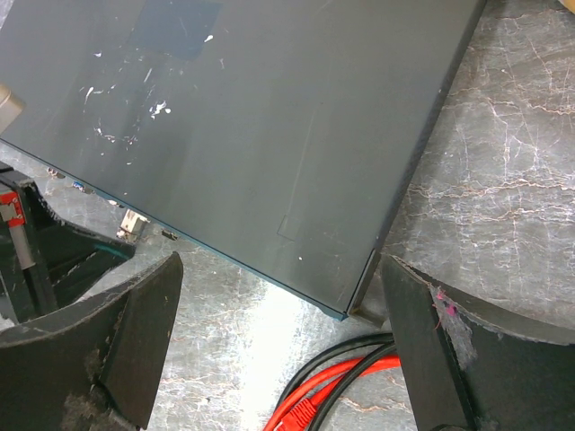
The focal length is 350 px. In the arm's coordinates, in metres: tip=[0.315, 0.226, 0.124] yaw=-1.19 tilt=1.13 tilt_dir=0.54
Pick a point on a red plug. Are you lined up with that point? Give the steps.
Red plug: pixel (303, 414)
Spot straight below the gripper: (319, 275)
Gap right in the image ≈ -0.021 m
Gap up in the image ≈ -0.087 m
Image right, in the arm's axes = (cos(yaw), sin(yaw)) = (cos(-1.19), sin(-1.19)) = (0.372, -0.928)
Image up, in the arm's axes = (-sin(yaw), cos(yaw)) = (0.928, 0.372)
Move = gap right × image right + gap up × image up = -0.021 × (0.372, -0.928) + (-0.087) × (0.928, 0.372) = (-0.089, -0.013) m
Goal = tip + move = (0.315, 0.226) + (-0.089, -0.013) = (0.226, 0.213) m
Length of the move = √((-0.089)² + (-0.013)²) = 0.090 m
Lined up (within 0.02 m)? 0.090 ≥ 0.02, so no
